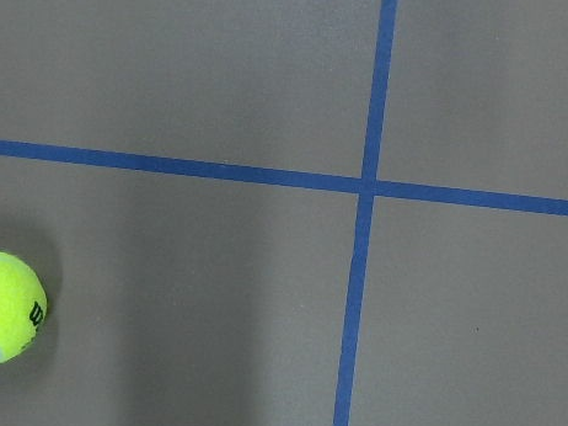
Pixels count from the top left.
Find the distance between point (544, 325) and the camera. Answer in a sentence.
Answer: From where the picture was taken, point (544, 325) is about 359 mm away.
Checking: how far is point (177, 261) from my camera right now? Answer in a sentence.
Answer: From where the picture was taken, point (177, 261) is about 376 mm away.
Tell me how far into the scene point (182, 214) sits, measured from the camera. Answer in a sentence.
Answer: Point (182, 214) appears at a camera distance of 376 mm.
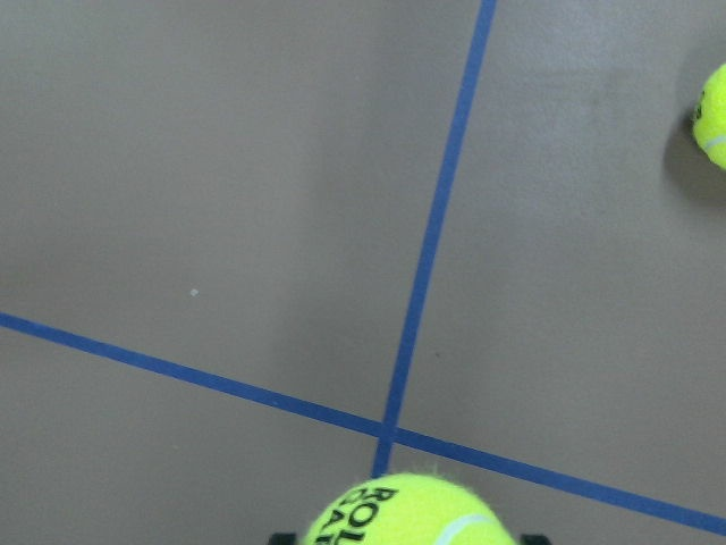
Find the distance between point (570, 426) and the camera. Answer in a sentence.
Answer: From where the picture was taken, point (570, 426) is about 330 mm away.
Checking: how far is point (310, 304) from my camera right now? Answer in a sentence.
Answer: From where the picture was taken, point (310, 304) is about 364 mm away.
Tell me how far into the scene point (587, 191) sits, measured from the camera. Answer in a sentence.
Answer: Point (587, 191) appears at a camera distance of 340 mm.
